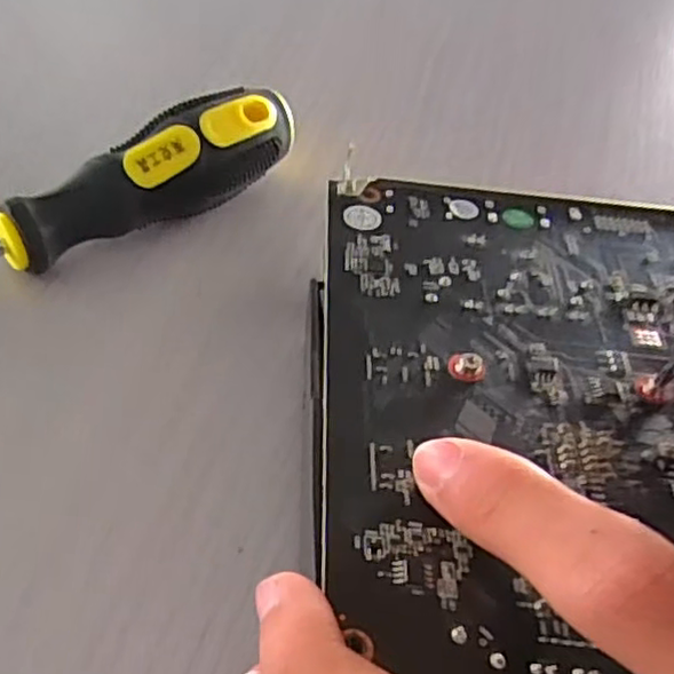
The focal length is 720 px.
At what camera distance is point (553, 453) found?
164 millimetres

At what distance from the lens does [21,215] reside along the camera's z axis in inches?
8.26

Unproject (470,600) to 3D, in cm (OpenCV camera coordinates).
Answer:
(2.5, 4.9, 13.4)

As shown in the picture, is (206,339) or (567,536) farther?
(206,339)

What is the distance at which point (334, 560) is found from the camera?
0.439 ft

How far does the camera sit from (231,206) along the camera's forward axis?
0.871 ft

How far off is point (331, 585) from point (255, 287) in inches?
4.99

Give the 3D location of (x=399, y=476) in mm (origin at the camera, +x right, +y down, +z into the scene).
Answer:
(13, 29, 151)

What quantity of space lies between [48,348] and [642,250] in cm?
16.6

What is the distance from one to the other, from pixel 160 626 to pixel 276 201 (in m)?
0.170

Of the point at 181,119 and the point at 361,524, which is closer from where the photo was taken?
the point at 361,524

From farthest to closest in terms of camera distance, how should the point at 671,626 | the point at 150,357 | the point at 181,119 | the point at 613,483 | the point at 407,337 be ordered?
1. the point at 181,119
2. the point at 150,357
3. the point at 407,337
4. the point at 613,483
5. the point at 671,626

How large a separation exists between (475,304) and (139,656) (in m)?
0.118

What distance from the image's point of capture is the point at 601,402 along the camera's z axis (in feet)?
0.583

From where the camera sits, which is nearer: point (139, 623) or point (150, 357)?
point (139, 623)

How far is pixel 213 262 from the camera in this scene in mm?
243

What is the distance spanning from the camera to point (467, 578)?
5.39 inches

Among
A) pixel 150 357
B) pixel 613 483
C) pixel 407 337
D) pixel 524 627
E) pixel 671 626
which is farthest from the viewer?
pixel 150 357

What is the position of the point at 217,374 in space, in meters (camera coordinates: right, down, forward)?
(-0.034, 0.011, 0.204)

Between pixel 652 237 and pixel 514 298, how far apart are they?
0.170 ft

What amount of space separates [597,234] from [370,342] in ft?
0.272

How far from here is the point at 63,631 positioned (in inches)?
5.53

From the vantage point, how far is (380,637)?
0.125m
